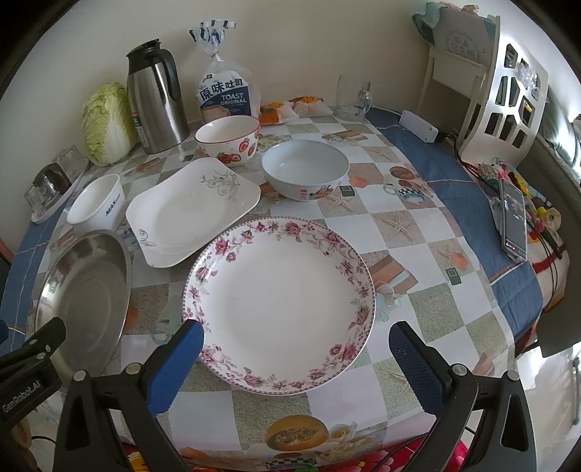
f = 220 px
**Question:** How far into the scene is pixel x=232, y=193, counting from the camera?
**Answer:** Roughly 295 millimetres

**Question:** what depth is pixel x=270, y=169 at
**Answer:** Roughly 285 millimetres

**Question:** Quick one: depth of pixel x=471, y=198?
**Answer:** Roughly 334 millimetres

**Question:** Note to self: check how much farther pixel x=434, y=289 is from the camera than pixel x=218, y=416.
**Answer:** Roughly 75 millimetres

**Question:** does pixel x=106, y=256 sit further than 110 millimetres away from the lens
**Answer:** Yes

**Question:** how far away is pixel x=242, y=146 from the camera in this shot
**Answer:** Roughly 313 millimetres

